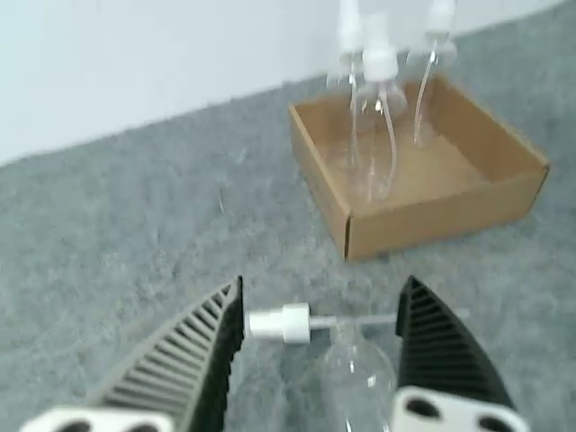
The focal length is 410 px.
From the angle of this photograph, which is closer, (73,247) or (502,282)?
(502,282)

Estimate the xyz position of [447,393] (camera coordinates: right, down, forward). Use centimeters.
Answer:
(3.1, 3.3, 7.8)

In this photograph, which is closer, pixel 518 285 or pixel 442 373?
pixel 442 373

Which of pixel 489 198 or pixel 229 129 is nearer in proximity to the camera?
pixel 489 198

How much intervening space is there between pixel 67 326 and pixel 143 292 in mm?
50

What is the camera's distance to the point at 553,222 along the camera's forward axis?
27.2cm

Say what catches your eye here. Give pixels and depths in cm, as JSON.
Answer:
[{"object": "box", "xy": [431, 225], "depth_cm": 26.2}, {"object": "bottle", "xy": [359, 378], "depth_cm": 22.2}]

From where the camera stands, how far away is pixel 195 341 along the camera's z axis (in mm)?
94

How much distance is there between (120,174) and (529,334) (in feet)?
1.05

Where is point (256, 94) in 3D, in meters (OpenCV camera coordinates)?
(-0.030, -0.123, 0.400)

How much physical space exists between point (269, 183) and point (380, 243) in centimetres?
10.4

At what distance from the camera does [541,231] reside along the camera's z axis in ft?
0.88

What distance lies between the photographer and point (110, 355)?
244mm

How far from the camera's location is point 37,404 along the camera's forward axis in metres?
0.23

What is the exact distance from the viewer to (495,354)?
225mm

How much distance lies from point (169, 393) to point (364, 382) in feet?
0.54

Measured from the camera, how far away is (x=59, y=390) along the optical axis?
23.6cm

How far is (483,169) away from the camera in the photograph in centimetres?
31.2
